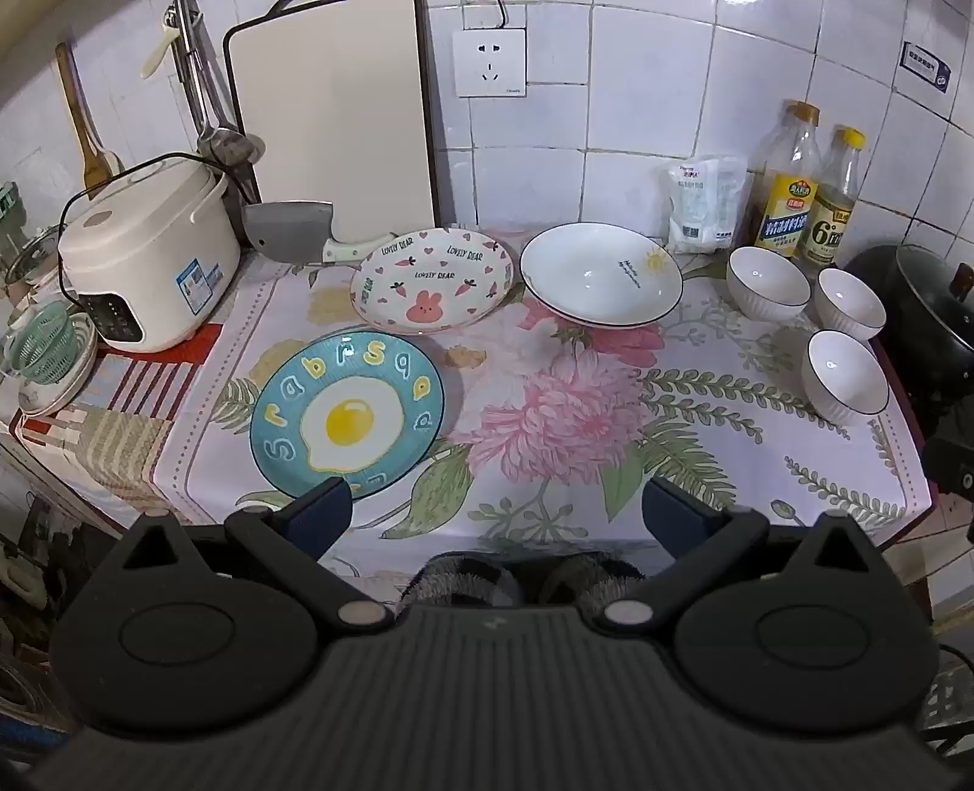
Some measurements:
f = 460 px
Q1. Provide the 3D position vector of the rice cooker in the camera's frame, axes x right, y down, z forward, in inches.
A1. -16.5, -5.7, 16.9

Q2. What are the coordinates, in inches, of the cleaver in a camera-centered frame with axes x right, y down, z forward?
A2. -11.7, -8.5, 23.9

